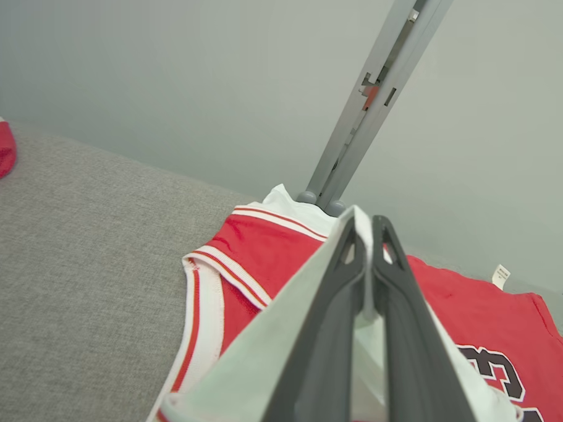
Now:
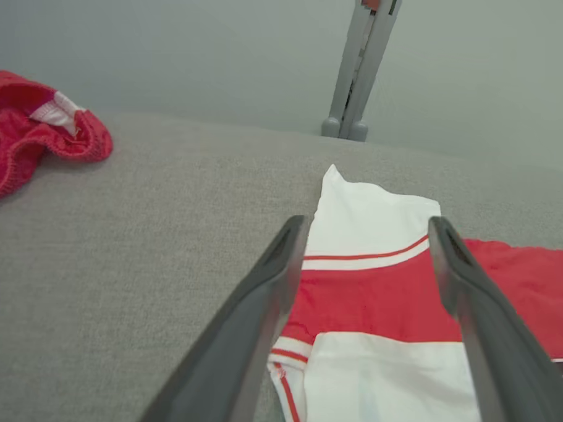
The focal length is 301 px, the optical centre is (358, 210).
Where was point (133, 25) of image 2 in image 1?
[118, 58]
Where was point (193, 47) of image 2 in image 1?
[176, 94]
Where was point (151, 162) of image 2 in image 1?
[52, 199]
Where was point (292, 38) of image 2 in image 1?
[283, 107]
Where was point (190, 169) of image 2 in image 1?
[99, 218]
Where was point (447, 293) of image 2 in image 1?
on the gripper
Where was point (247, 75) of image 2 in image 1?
[228, 132]
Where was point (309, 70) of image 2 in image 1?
[295, 141]
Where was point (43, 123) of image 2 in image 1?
out of view
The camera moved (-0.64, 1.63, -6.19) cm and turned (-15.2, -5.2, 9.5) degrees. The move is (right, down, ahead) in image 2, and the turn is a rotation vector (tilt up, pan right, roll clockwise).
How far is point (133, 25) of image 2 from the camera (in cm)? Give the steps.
Match in image 1: (118, 58)
Lens distortion: too large to triangulate
Estimated depth ≈ 46.8 cm
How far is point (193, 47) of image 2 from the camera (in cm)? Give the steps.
Match in image 1: (176, 94)
Lens distortion: small
Without the rotation = (176, 94) rotated by (15.2, 5.2, -9.5) degrees = (166, 34)
Shift in x = 166 - 193 = -27 px
Pixels from centre = 166 - 358 = -192 px
Depth = (focal length * move right - pixels from centre * move ahead) / shift = (301 * (-0.64) - (-192) * (-6.19)) / (-27) = (-192.64 - 1188.48) / (-27) = -1381.12 / (-27) = 51.2 cm
